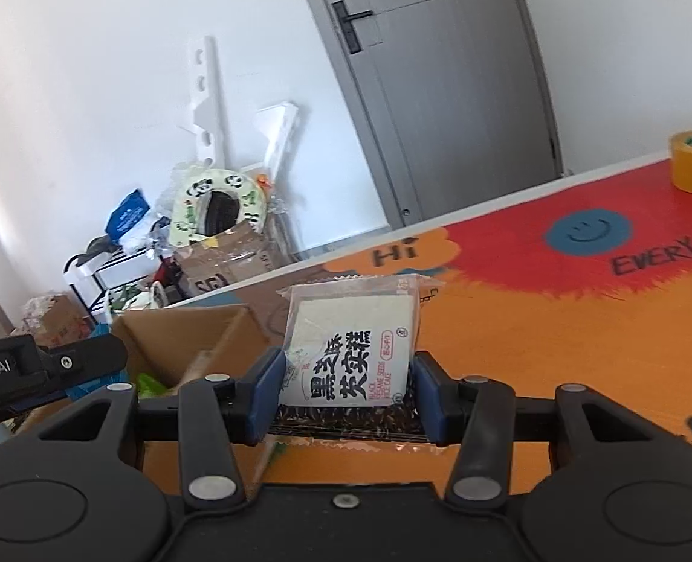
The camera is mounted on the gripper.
Do you think the point at (248, 350) or the point at (390, 61) is closer to the camera?
the point at (248, 350)
What's the distance from my viewpoint to the point at (61, 87)?
6 ft
What is the distance between the camera and the point at (634, 357)?
1 ft
Where along the depth axis is the point at (193, 226), counting from the camera?
6 ft
Find the depth of the point at (46, 209).
7 ft
